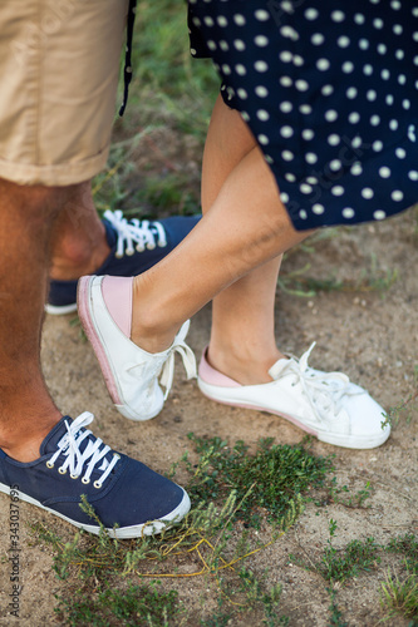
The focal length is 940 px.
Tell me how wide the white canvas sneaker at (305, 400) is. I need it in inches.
about 3.8 in
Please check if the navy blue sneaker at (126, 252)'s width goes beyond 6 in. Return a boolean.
false
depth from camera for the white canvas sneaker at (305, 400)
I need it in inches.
about 44.2 in
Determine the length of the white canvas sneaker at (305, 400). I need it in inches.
about 9.2 in
